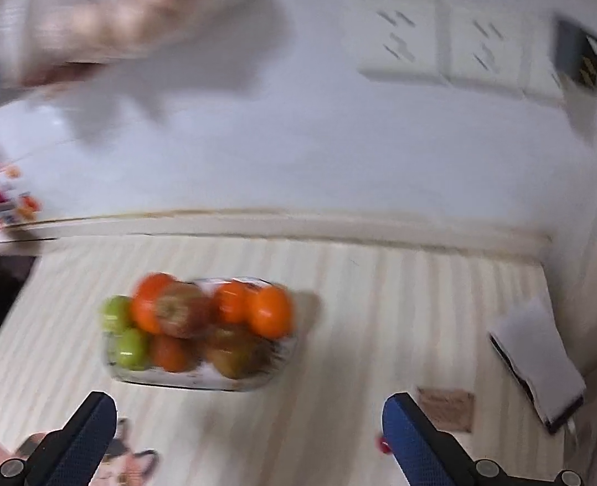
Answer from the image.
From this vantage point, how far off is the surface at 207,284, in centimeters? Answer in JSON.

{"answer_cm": 46.9}

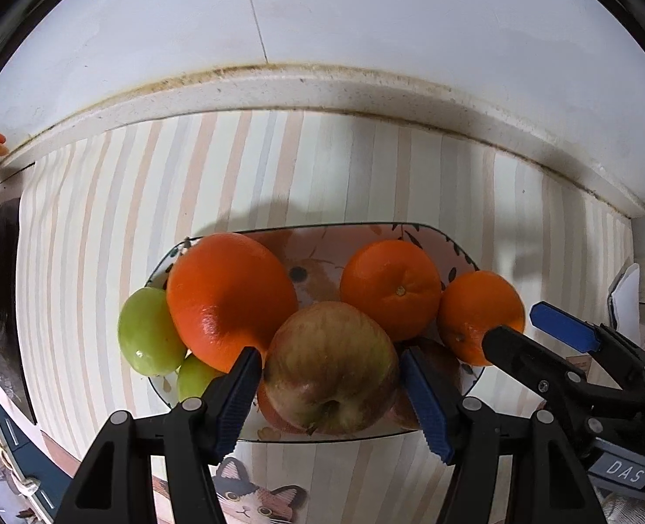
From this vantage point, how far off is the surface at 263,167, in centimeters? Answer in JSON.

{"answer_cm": 20.9}

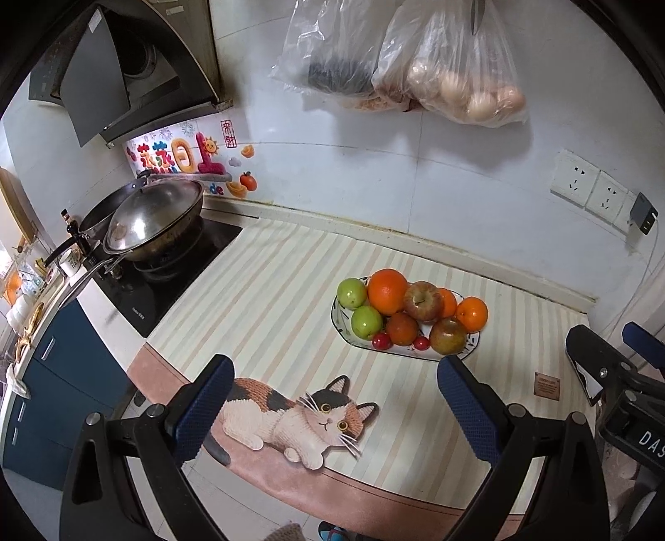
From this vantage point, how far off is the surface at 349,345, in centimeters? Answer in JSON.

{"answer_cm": 44.3}

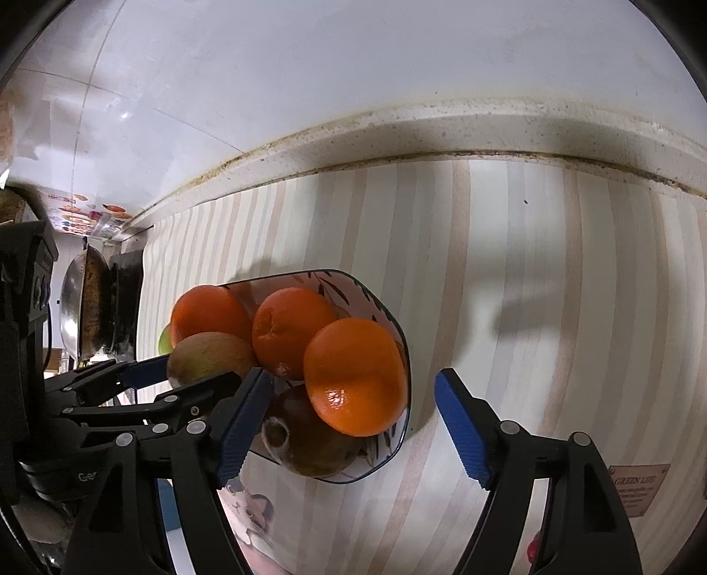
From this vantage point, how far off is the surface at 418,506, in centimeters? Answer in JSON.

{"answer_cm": 16.1}

